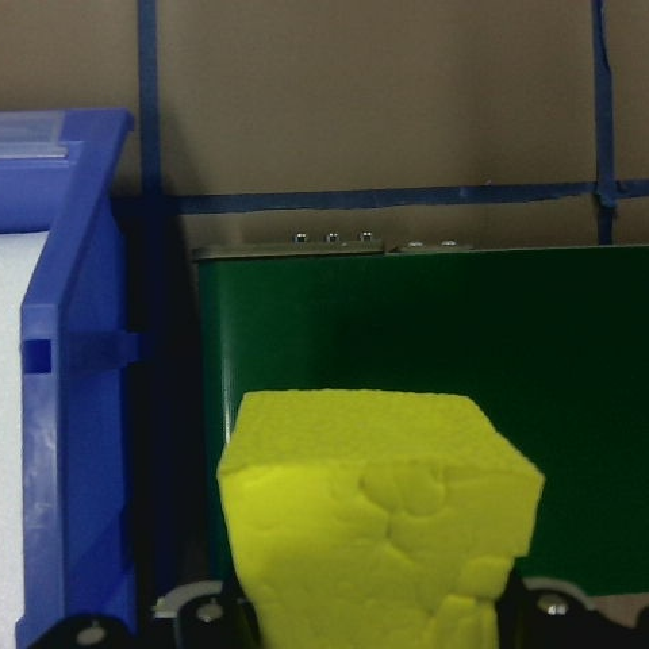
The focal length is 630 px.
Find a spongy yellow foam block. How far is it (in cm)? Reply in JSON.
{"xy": [380, 507], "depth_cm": 11.1}
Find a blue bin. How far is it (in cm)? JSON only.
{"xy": [7, 172], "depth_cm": 26.3}
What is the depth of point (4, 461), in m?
0.291
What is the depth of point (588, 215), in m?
0.335
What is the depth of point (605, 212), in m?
0.335
